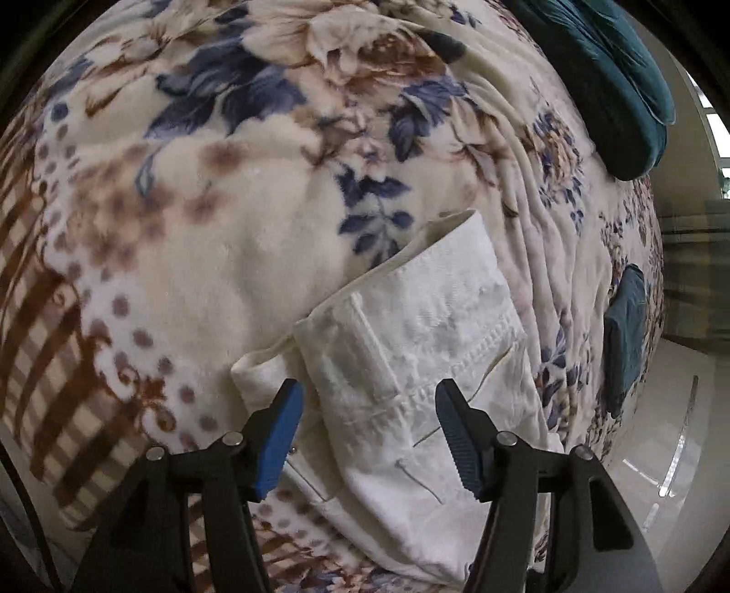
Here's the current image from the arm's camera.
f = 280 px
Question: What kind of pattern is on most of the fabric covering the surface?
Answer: A floral pattern

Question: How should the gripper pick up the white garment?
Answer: Pinch a fold of the cloth and lift slowly

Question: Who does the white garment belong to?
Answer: The photo doesn't show who owns it, so I can't tell.

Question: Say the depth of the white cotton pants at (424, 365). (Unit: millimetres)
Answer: approximately 150 millimeters

